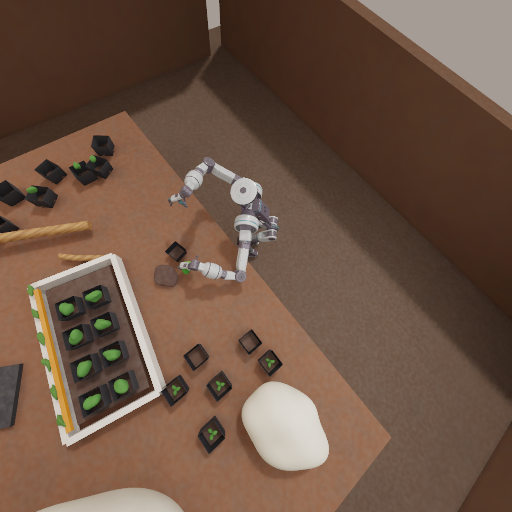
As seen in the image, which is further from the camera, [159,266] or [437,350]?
[437,350]

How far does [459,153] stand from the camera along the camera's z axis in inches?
101.82

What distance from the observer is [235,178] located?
2.178 meters

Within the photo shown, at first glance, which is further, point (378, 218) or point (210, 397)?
point (378, 218)

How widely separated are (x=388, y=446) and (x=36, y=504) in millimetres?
3342

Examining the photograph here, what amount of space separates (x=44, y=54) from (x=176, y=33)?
2035mm

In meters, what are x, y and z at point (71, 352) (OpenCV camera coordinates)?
(-1.556, 0.814, 1.860)

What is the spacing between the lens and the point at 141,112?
3.846 m

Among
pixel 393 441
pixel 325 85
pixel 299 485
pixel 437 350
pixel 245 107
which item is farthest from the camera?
pixel 245 107

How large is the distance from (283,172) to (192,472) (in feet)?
12.522

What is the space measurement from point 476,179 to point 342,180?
5.478ft

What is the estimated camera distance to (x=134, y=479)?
5.589 feet

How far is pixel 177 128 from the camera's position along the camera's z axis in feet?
12.489

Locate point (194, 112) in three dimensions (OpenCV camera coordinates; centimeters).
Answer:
(-110.3, -257.4, 395.6)

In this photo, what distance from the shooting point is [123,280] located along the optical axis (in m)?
2.041

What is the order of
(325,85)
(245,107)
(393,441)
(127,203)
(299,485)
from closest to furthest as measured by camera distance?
(299,485) < (127,203) < (393,441) < (325,85) < (245,107)

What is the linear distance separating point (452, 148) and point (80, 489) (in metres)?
4.832

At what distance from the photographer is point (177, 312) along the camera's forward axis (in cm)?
211.8

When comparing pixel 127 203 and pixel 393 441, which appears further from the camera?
pixel 393 441

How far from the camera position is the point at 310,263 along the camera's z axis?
127.58 inches

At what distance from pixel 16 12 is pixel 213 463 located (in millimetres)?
5312

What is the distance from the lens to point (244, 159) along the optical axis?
372.8 cm

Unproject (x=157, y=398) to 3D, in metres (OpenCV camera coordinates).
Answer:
(-0.841, 1.217, 1.884)
